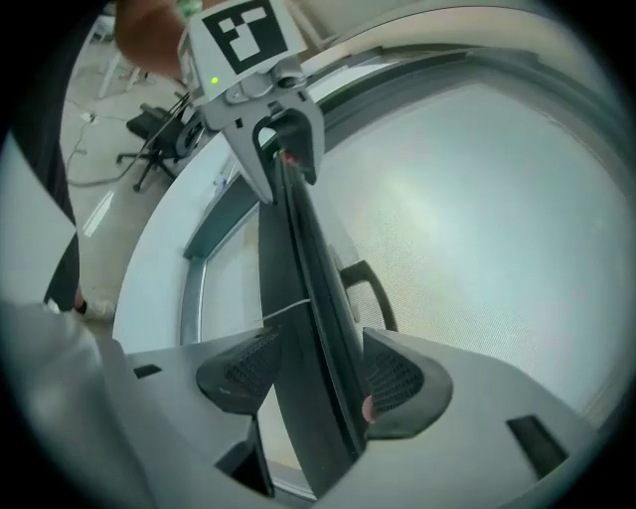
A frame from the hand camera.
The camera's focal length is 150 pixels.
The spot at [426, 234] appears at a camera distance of 18.6 centimetres.
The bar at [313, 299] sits 16.3 centimetres from the camera.
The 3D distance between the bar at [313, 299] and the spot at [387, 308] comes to 8.2 centimetres.
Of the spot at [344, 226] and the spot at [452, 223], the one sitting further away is the spot at [344, 226].
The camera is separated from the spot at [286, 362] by 15.7 centimetres.
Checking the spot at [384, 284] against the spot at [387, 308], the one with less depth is the spot at [387, 308].
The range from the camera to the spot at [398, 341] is 7.6 centimetres.
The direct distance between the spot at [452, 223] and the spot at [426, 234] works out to 4.2 centimetres.
